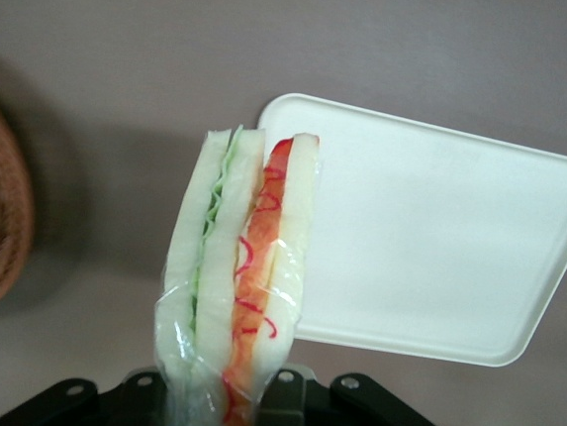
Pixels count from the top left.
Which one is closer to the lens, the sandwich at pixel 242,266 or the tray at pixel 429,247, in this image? the sandwich
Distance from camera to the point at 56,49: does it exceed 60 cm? no
